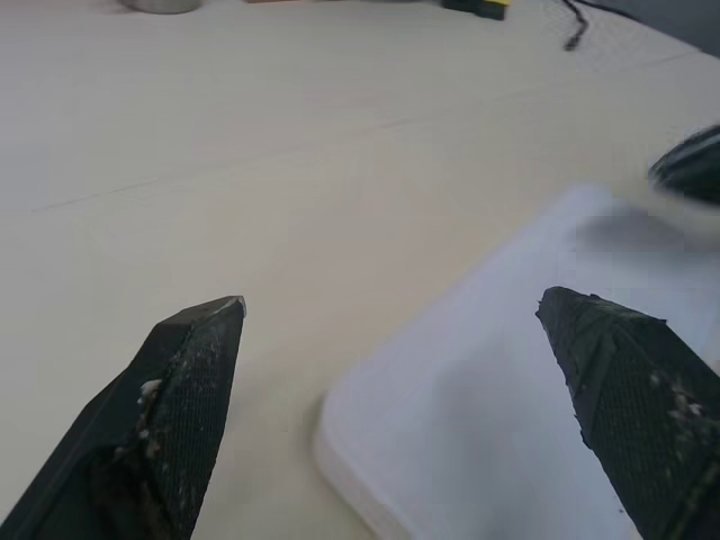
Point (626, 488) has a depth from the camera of 7.1 cm.
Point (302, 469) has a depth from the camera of 14.3 cm.
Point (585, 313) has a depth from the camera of 8.5 cm.
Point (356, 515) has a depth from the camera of 13.7 cm.
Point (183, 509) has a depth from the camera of 6.7 cm.
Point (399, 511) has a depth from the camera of 13.8 cm.
